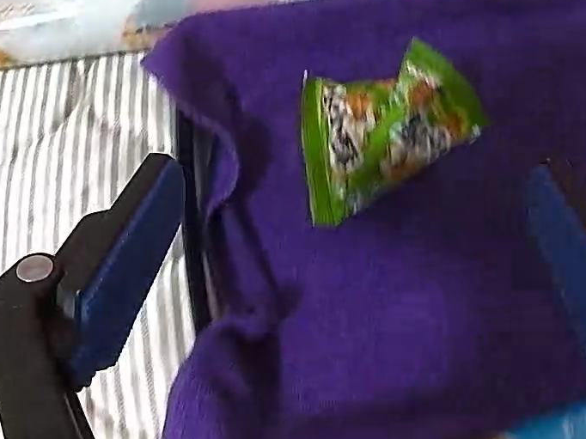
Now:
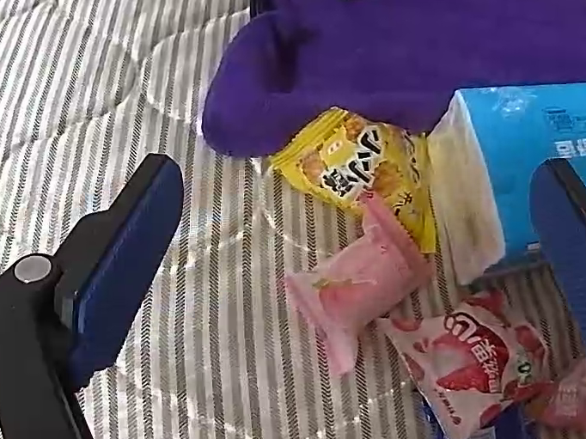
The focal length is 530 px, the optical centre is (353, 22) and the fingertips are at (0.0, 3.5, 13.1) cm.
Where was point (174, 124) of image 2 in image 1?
[135, 433]
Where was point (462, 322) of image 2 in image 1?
out of view
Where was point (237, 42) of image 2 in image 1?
[189, 377]
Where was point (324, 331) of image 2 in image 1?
out of view
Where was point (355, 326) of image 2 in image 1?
out of view
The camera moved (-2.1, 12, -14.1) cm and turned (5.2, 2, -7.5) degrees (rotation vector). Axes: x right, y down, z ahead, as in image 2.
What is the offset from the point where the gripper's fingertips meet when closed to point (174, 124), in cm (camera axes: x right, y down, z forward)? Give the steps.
In image 1: (135, 433)
Lens distortion: too large to triangulate
Depth by eye ≈ 27.7 cm
Right of the camera ≈ -9.9 cm
Down from the camera ≈ 5.6 cm
Offset = (right, down, depth) - fingertips = (-9.9, 5.6, 27.7) - (0.0, 3.5, 13.1) = (-9.9, 2.1, 14.6) cm
Would closing now pinch that exact spot? no
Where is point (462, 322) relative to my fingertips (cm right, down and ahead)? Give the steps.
In image 1: out of view, so can't triangulate
Depth by eye ≈ 20.2 cm
Right of the camera ≈ 4.8 cm
Down from the camera ≈ 13.1 cm
Offset = (right, down, depth) - fingertips = (4.8, 13.1, 20.2) - (0.0, 3.5, 13.1) = (4.8, 9.6, 7.1) cm
Would closing now pinch that exact spot? no
